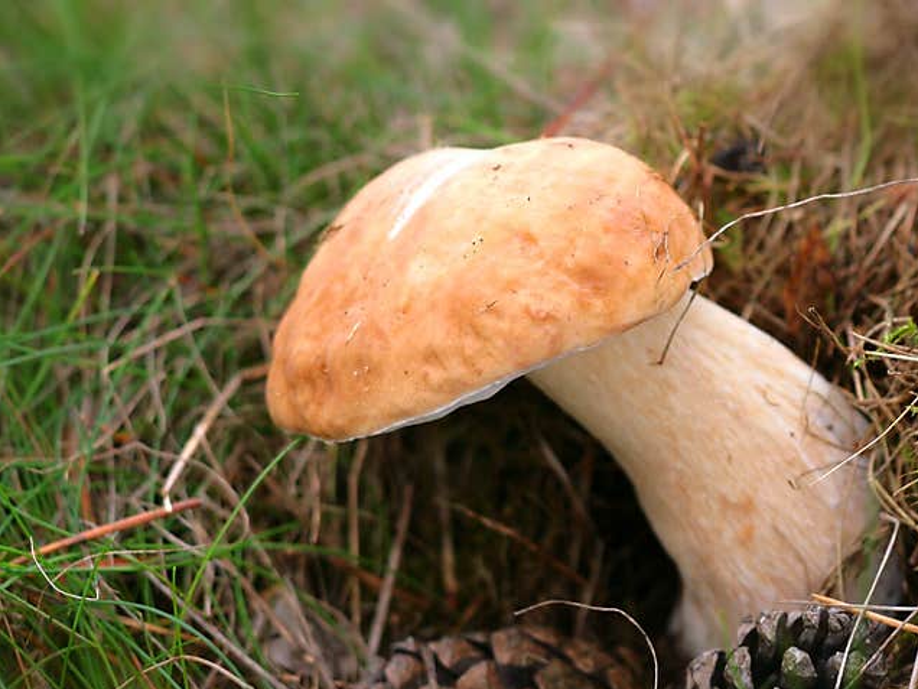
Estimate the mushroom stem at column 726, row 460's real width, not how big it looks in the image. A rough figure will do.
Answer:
5 centimeters
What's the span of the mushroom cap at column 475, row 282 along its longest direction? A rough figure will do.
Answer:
8 centimeters
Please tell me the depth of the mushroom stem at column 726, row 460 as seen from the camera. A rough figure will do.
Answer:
27 centimeters
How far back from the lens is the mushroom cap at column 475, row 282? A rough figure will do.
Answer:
22 centimeters
